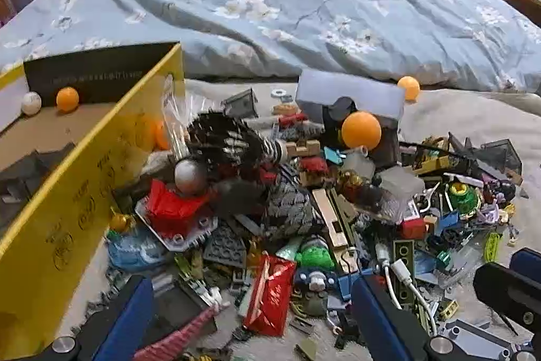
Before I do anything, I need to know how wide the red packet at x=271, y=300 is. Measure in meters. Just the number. 0.027
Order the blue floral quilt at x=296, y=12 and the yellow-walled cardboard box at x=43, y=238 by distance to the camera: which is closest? yellow-walled cardboard box
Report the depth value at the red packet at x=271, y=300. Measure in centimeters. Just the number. 20.5
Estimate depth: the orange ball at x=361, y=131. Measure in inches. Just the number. 11.4
